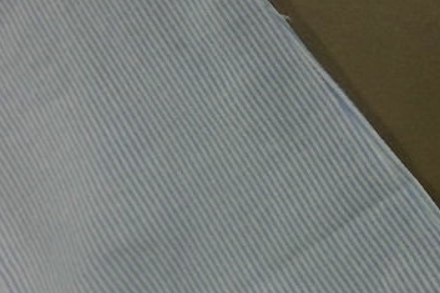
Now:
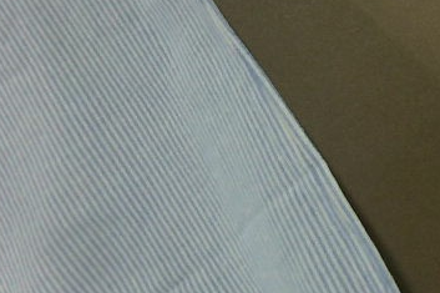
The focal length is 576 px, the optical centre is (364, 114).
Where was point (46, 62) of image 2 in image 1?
[90, 87]
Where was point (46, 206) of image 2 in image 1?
[86, 231]
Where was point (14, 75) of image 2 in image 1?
[57, 98]
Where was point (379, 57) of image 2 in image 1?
[425, 94]
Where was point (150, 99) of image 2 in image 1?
[193, 127]
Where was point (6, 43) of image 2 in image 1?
[50, 65]
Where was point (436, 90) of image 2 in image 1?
out of view
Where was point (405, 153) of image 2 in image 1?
out of view
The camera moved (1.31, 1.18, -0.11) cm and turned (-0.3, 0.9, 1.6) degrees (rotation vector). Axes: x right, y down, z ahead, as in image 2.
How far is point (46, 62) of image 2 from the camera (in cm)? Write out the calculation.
Same point in image 1: (90, 87)
Lens distortion: small
Corrected for the turn = (90, 87) rotated by (0.3, -0.9, -1.6) degrees = (78, 92)
Shift in x = 78 - 46 = 32 px
Pixels from centre = 78 - 364 = -286 px
Depth = (focal length · move right - pixels from centre · move ahead) / shift = (576 · 1.31 - (-286) · (-0.11)) / 32 = (754.56 - 31.46) / 32 = 723.1 / 32 = 22.6 cm
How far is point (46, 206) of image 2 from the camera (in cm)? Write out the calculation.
Same point in image 1: (86, 231)
Lens distortion: small
Corrected for the turn = (86, 231) rotated by (0.3, -0.9, -1.6) degrees = (78, 237)
Shift in x = 78 - 46 = 32 px
Pixels from centre = 78 - 364 = -286 px
Depth = (focal length · move right - pixels from centre · move ahead) / shift = (576 · 1.31 - (-286) · (-0.11)) / 32 = (754.56 - 31.46) / 32 = 723.1 / 32 = 22.6 cm
